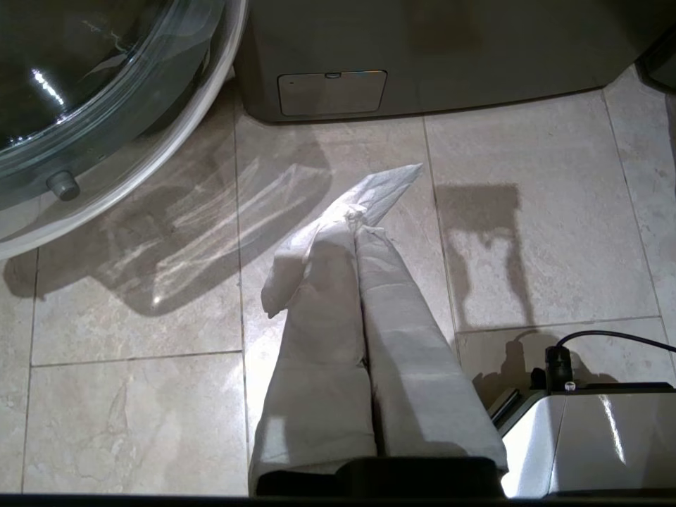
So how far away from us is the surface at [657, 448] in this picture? Roughly 18.6 in
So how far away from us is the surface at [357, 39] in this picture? Roughly 24.3 in
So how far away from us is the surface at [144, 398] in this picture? Roughly 27.2 in
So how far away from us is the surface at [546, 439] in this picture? Roughly 18.5 in
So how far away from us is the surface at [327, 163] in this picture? Roughly 31.8 in
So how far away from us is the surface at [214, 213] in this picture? Roughly 30.4 in
